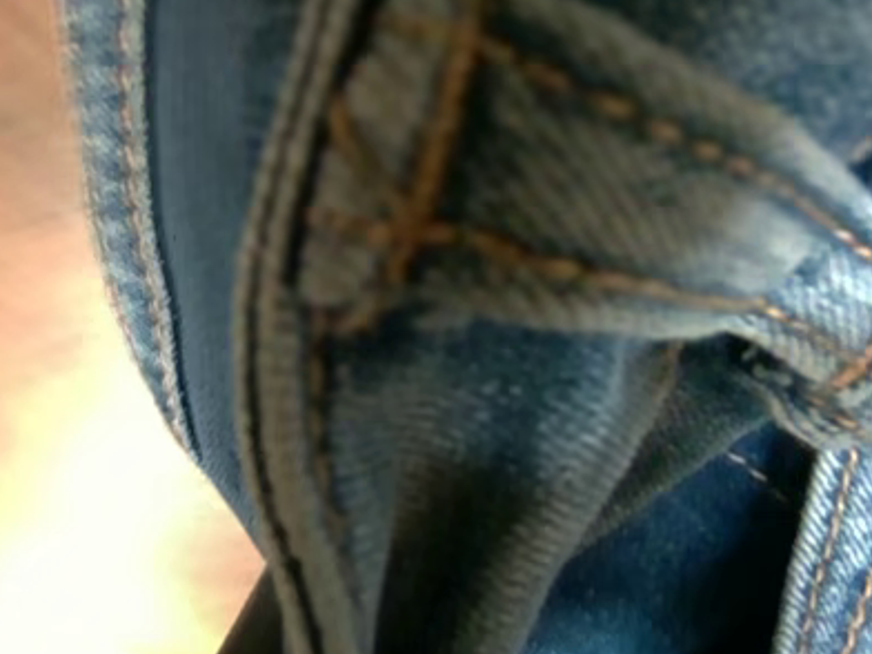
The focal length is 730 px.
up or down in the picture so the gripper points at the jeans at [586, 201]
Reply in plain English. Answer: Up, as the camera sees it.
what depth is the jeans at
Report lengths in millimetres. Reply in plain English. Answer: Maybe 61 mm.
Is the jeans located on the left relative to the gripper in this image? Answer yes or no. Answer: no
